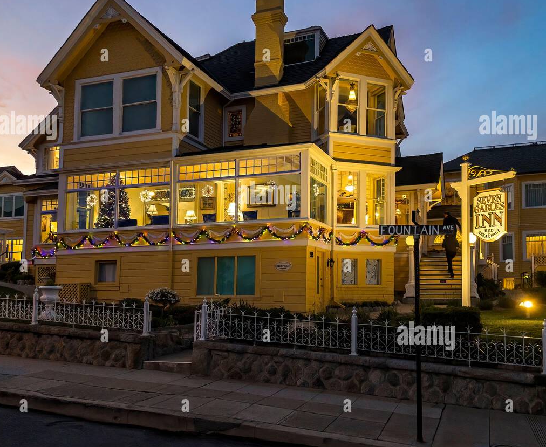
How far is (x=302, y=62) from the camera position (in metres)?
23.9

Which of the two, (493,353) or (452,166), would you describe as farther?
(452,166)

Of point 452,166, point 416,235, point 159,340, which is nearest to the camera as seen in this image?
point 416,235

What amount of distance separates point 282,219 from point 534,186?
75.3ft

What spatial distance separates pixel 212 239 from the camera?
19264mm

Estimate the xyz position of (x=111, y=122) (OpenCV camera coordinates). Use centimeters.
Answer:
(-598, -374, 2135)

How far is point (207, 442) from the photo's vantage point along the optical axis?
7.94m

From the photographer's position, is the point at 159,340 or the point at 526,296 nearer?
the point at 159,340

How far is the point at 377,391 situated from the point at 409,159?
16.0 m

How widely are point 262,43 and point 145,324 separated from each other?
1432cm

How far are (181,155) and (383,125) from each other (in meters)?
7.78

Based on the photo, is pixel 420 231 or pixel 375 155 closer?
pixel 420 231

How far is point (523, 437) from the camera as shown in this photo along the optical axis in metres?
8.23

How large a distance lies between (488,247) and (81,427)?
32.5 meters

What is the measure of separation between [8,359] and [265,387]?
6.53m

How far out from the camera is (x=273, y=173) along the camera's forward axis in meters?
18.7

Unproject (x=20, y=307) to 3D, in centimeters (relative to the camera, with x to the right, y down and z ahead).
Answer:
(-640, 212, 1460)

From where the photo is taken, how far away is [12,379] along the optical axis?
1117cm

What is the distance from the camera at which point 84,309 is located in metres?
14.1

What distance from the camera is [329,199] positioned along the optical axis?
20.6 metres

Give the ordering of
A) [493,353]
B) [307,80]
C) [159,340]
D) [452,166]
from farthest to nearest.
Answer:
[452,166]
[307,80]
[159,340]
[493,353]

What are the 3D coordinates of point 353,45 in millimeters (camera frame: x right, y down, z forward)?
(2913, -6456, 20929)

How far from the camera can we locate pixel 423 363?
10.5m
